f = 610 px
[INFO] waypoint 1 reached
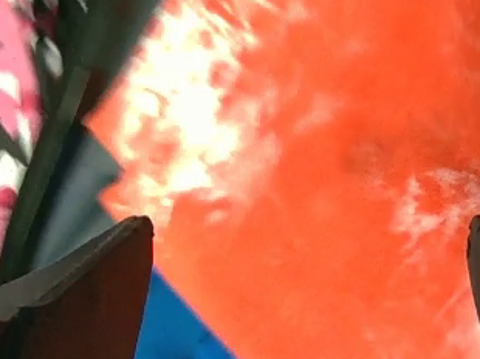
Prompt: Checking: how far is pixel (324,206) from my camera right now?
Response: 23.9 cm

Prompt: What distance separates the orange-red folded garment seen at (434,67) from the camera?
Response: 21.5 cm

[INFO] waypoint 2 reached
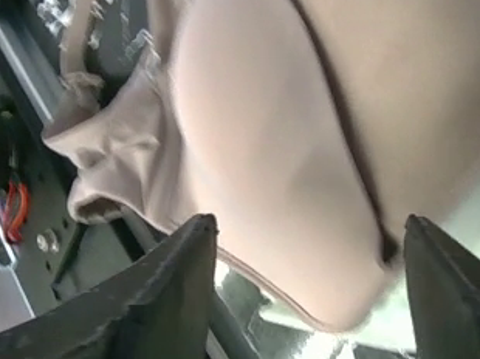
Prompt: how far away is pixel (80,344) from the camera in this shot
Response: 7.7 cm

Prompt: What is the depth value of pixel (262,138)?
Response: 18.6 cm

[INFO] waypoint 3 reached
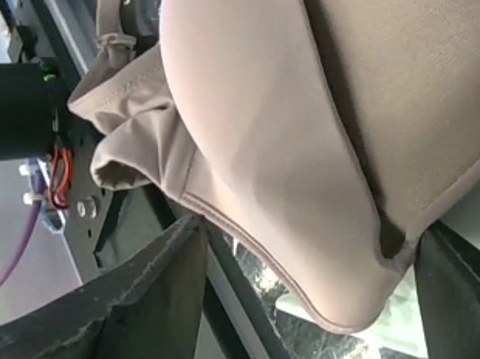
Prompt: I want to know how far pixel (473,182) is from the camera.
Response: 12.4 cm

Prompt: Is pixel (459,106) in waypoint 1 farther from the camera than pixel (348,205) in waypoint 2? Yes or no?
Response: yes

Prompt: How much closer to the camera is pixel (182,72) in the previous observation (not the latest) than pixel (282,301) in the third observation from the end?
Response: 4.3 cm

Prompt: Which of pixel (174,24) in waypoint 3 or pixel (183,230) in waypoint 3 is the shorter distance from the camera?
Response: pixel (183,230) in waypoint 3

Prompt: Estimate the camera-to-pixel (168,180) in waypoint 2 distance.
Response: 27.0 cm

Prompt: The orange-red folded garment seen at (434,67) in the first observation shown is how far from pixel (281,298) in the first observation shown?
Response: 10.9 cm

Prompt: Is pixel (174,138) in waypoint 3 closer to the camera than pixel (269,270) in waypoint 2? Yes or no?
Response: no

